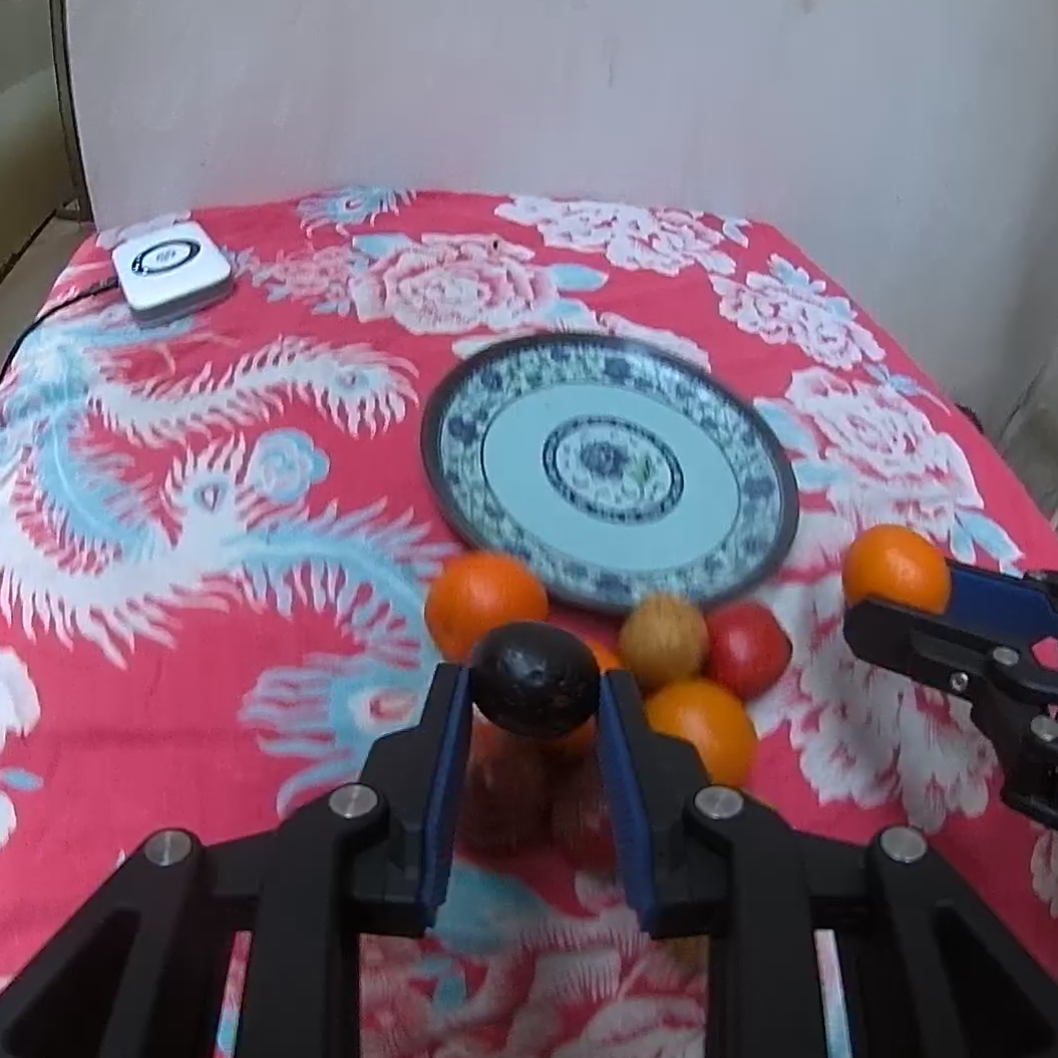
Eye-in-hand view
Question: If a sideways scanning beam hits the large orange at [482, 591] after the tan fruit at [666, 631], is it travelling toward the left or right?
Answer: left

Question: Scanning the picture right to left like Arabic text, which would you reach first, the large orange at [482, 591] or the tan fruit at [666, 631]?
Answer: the tan fruit

